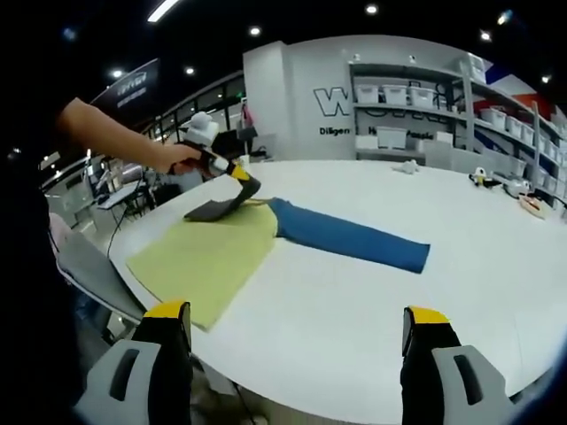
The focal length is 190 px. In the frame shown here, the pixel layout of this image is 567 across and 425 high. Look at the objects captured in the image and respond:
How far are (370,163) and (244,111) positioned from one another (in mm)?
2323

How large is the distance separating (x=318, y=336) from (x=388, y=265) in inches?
6.63

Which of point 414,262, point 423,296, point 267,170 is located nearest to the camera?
point 423,296

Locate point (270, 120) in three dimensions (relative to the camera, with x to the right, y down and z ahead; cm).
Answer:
(-34.7, -151.9, 251.8)

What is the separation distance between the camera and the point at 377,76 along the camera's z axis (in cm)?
181.5

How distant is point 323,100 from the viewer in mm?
2327

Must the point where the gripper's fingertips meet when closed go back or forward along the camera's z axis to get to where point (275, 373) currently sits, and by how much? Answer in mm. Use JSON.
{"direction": "forward", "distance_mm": 21}

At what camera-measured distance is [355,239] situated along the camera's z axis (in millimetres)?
353

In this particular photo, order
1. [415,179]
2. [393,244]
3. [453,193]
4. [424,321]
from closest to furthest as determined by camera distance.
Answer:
1. [424,321]
2. [393,244]
3. [453,193]
4. [415,179]

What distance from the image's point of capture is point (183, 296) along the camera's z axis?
0.834 ft

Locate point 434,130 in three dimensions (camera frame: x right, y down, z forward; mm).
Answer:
(1990, -1293, 1864)

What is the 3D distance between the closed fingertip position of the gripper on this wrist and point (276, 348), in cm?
10.6

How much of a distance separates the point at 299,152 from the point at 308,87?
1.090 m

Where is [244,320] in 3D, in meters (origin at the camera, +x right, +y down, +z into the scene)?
(-0.065, 0.129, 0.217)

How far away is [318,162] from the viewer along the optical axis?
3.662 ft

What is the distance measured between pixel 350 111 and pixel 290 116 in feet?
2.902

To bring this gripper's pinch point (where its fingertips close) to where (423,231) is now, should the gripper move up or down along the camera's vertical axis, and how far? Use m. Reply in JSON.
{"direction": "up", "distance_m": 0.034}

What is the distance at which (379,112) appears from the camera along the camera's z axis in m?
2.105

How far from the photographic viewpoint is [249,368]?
6.04 inches

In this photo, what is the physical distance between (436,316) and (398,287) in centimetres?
17.9

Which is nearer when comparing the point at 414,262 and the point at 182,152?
the point at 414,262

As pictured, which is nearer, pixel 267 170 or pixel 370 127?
pixel 267 170

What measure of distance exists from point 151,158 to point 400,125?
109.89 inches

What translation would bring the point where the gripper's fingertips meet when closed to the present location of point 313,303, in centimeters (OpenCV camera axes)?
(1.5, 5.4, 10.7)

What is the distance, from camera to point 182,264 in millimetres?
332

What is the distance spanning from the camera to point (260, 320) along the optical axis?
21.5 cm

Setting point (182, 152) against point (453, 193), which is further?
point (453, 193)
